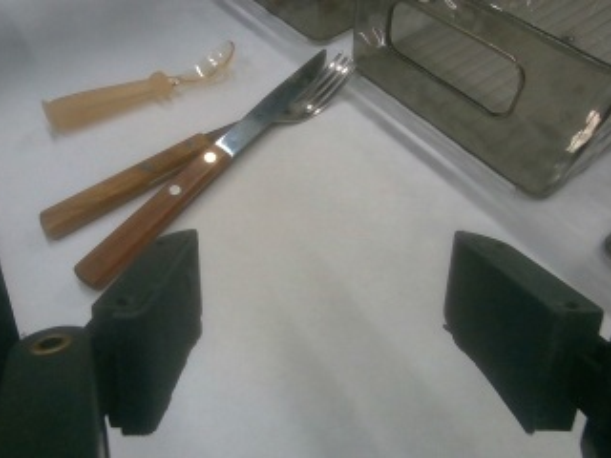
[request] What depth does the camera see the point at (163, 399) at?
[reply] around 7.4 cm
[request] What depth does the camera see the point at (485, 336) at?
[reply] around 8.7 cm
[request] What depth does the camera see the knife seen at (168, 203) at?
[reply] around 20.8 cm
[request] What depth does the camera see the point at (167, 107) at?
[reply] around 26.7 cm
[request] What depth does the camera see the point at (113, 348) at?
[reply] around 6.5 cm
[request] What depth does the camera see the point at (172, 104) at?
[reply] around 26.9 cm
